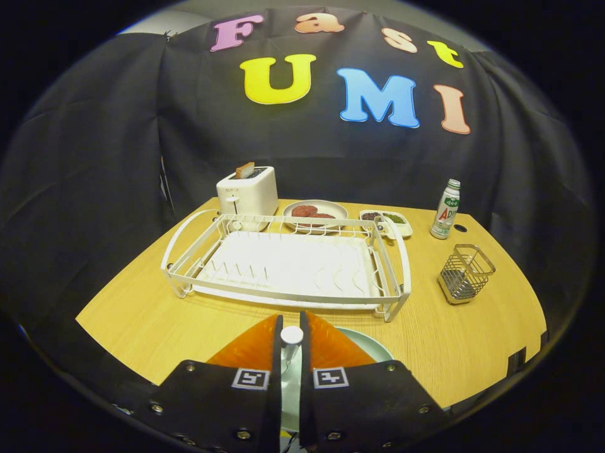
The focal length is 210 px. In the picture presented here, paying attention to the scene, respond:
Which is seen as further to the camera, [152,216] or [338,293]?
[152,216]

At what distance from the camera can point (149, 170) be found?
2.342 ft

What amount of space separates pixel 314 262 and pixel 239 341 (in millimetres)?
338

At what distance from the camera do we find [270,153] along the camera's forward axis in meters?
0.787

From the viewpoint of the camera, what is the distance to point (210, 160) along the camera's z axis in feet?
2.641

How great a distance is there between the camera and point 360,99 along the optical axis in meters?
0.659

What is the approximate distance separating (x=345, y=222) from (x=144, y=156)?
2.928ft

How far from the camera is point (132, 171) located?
0.628 m

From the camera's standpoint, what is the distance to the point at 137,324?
23.4 cm

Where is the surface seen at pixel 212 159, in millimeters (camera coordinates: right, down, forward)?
(-391, -343, 803)

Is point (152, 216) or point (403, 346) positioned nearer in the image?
point (403, 346)

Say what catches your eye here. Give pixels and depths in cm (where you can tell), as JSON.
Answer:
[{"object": "white spoon", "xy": [292, 335]}, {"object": "bottle", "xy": [445, 210], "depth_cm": 48.2}, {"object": "small dish", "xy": [387, 221]}, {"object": "white dish rack", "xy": [290, 264], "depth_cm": 41.6}, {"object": "pale green plate", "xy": [372, 345], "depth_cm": 22.3}, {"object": "wire basket", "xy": [466, 274]}]

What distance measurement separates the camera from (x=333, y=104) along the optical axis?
26.86 inches

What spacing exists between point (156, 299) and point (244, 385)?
1.214 ft

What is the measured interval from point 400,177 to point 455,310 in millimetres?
683

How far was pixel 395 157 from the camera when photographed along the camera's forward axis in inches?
29.99

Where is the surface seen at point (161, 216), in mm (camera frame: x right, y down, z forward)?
(-690, -67, 840)

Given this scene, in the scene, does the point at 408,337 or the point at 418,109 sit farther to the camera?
the point at 418,109
